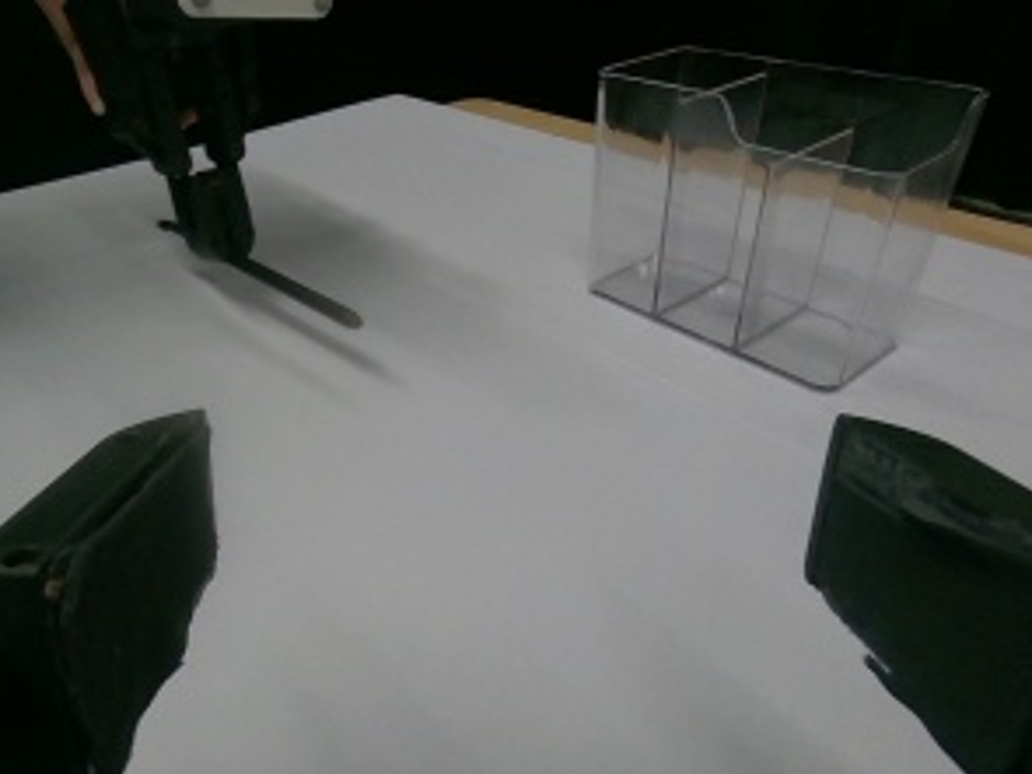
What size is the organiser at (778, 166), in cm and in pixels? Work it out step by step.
Actual span ~ 13.1 cm
Edge pixels: (597, 195), (933, 242)
Span in the image = sqrt((933 - 597)**2 + (242 - 195)**2) = 339 px
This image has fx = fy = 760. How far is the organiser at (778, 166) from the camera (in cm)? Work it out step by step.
Distance = focal length * actual span / span in the image = 760 * 13.1 / 339 = 29.4 cm
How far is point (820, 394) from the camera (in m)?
0.29
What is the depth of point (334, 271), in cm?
40.5
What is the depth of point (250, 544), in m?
0.25
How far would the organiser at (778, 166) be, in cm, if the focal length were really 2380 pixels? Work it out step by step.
Distance = focal length * actual span / span in the image = 2380 * 13.1 / 339 = 92.0 cm
